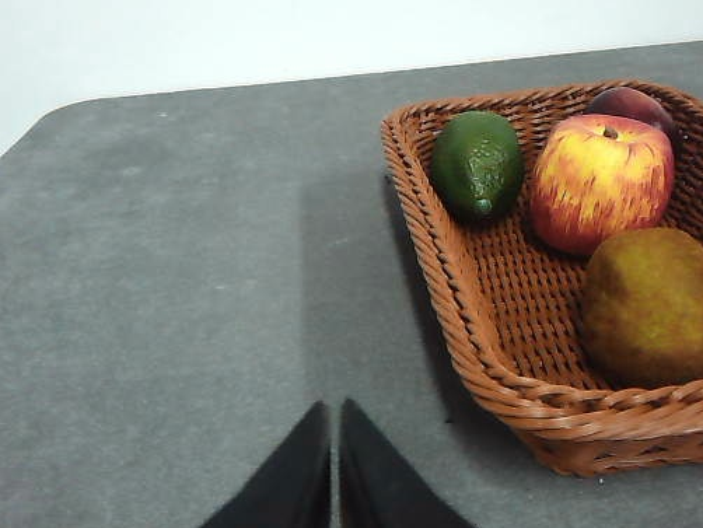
- distance camera the dark plum at 633,104
[cm] Just the number.
= 37.4
- Tell me the distance from the viewpoint to the golden fruit at 657,306. [cm] Just the number.
= 24.9
- Estimate the depth separation of the red-and-yellow apple at 601,181 relative to the spot at 446,483. [cm] Just the number.
= 6.5
- How far off is the wicker basket at 535,392 from whoever took this picture? [cm] Just the number.
= 20.2
- Which is at less depth: the spot at 642,154 or the green avocado at 479,163?
= spot at 642,154
